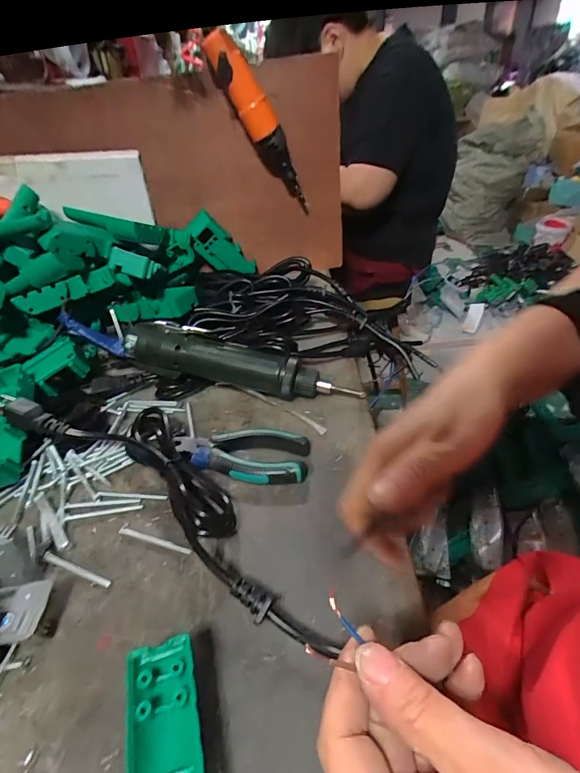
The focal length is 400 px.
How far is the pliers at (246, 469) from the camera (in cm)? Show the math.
Edges: (178, 452), (310, 452)
True size parallel to the image plane ≈ 11.4 cm
Size in the image = 310 - 178 = 132 px
Depth = focal length × true size / size in the image = 400 × 11.4 / 132 = 34.5 cm
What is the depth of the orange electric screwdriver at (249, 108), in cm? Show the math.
Edges: (207, 28), (307, 214)
True size parallel to the image plane ≈ 27.5 cm
Size in the image = √((307 - 207)² + (214 - 28)²) = 211 px
Depth = focal length × true size / size in the image = 400 × 27.5 / 211 = 52.1 cm
